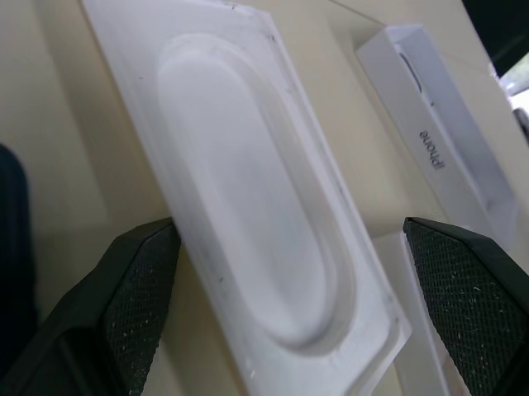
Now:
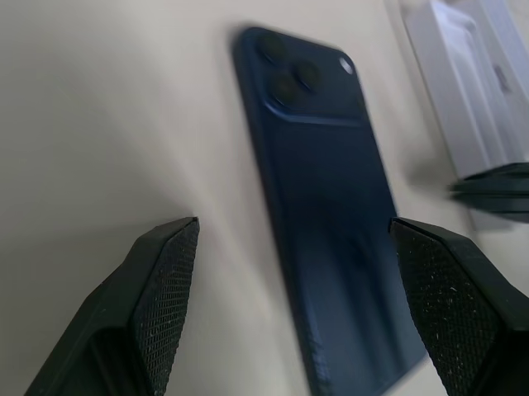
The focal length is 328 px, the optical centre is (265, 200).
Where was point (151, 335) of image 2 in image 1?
on the gripper
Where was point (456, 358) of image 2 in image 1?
on the gripper
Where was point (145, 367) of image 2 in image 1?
on the gripper
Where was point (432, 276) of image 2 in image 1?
on the gripper
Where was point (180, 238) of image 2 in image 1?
on the gripper
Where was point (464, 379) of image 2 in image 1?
on the gripper
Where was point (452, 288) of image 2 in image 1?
on the gripper
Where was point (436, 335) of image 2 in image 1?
on the gripper
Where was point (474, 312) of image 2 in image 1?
on the gripper
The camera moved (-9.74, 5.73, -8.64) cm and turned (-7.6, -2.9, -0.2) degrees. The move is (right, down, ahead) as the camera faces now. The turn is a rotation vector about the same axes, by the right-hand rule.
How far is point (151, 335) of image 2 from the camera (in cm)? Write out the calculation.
Same point in image 1: it moves with the camera, so can't triangulate
Depth by eye ≈ 6.4 cm
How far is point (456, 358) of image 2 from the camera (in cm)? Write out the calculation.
Same point in image 1: it moves with the camera, so can't triangulate
Depth by eye ≈ 6.7 cm
